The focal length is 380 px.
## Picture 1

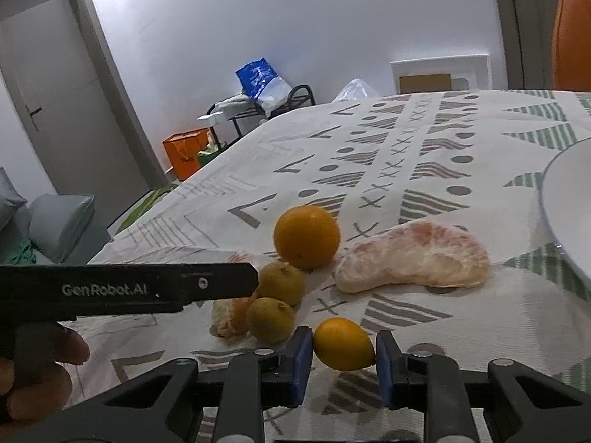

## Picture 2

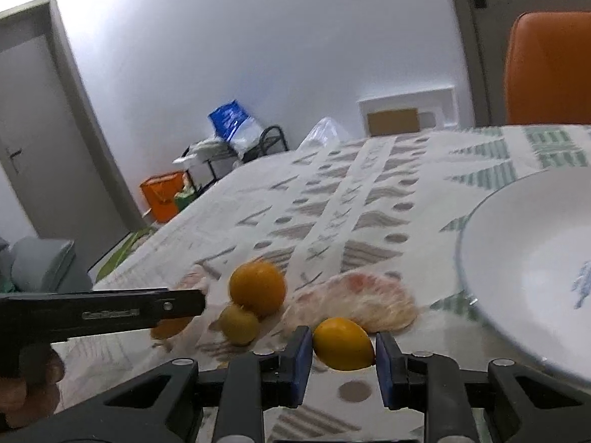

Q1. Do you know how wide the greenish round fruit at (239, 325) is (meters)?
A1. 0.029 m

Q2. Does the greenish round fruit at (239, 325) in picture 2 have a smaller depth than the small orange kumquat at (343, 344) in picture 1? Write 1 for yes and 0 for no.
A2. 0

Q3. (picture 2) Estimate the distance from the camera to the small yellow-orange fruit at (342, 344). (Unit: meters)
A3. 0.126 m

